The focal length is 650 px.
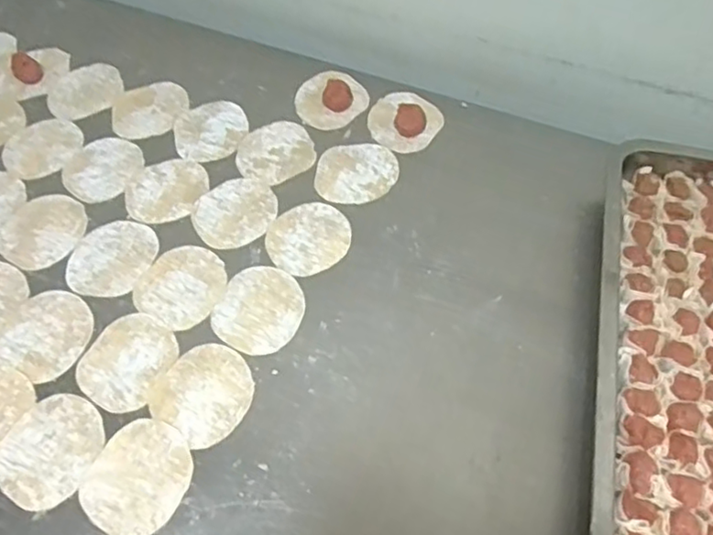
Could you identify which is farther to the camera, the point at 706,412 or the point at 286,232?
the point at 286,232

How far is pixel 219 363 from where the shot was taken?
54.6cm

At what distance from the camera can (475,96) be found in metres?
0.713

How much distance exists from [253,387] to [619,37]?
0.502 meters

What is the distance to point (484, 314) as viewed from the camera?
1.908 ft

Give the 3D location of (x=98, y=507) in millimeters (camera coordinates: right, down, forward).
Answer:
(-192, 179, 482)

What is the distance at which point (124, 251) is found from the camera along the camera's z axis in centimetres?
60.5

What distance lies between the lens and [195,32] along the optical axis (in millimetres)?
774

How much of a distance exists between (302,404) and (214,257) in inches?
6.55

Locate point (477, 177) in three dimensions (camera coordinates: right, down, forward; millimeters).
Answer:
(123, -92, 663)

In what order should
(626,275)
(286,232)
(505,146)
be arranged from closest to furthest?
(626,275) → (286,232) → (505,146)

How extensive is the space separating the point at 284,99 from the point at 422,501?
446mm

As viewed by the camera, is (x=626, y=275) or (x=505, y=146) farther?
(x=505, y=146)

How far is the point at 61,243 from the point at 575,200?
1.632 ft

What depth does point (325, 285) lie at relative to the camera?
0.587 metres

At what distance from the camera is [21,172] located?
0.647 meters

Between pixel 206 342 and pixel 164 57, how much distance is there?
0.379 m

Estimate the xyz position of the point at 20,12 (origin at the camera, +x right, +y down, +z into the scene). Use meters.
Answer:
(-0.408, -0.310, 0.786)

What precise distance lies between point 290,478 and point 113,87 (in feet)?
1.565

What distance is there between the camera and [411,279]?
1.960ft

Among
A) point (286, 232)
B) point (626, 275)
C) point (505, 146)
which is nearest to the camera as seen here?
point (626, 275)

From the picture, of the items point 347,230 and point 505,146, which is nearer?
point 347,230

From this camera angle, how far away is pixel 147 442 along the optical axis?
1.673 ft
